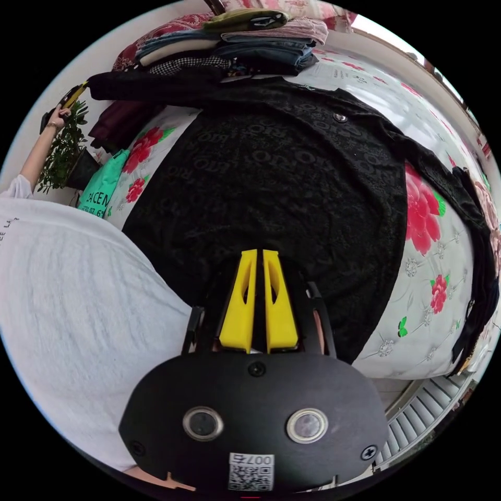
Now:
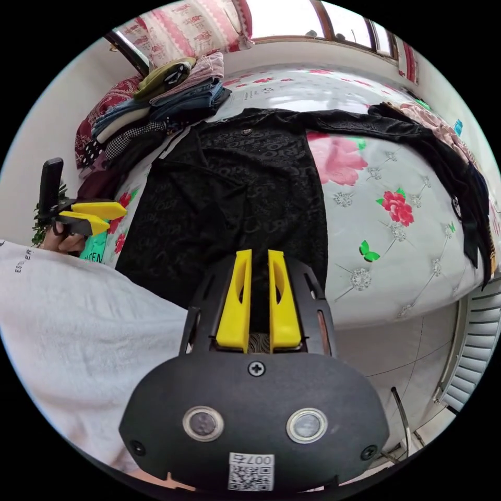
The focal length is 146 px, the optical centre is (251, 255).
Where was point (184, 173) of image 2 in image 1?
[247, 131]
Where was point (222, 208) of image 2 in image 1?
[294, 211]
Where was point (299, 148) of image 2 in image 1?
[396, 179]
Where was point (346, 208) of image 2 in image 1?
[409, 278]
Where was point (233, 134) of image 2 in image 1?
[321, 111]
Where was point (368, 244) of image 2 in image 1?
[406, 321]
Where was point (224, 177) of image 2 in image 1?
[304, 165]
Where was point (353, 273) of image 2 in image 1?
[384, 342]
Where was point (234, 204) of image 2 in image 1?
[311, 214]
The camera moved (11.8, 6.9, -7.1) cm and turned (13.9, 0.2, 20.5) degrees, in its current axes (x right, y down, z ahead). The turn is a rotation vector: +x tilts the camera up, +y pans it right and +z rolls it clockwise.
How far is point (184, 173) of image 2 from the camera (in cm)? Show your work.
In image 1: (247, 131)
Lens distortion: too large to triangulate
Depth ≈ 40.5 cm
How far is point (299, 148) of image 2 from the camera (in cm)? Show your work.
In image 1: (396, 179)
Lens distortion: too large to triangulate
Depth ≈ 31.0 cm
